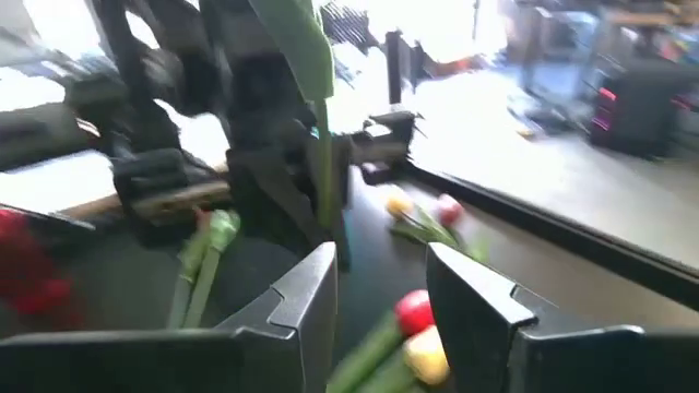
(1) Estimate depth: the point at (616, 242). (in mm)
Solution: 410mm.
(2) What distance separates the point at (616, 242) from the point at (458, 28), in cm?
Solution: 411.9cm.
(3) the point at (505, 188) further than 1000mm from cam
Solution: Yes.
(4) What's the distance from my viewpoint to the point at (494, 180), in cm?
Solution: 231.9cm.
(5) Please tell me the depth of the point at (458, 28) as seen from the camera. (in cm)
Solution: 395.5cm.
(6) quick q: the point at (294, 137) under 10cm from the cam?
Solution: No.
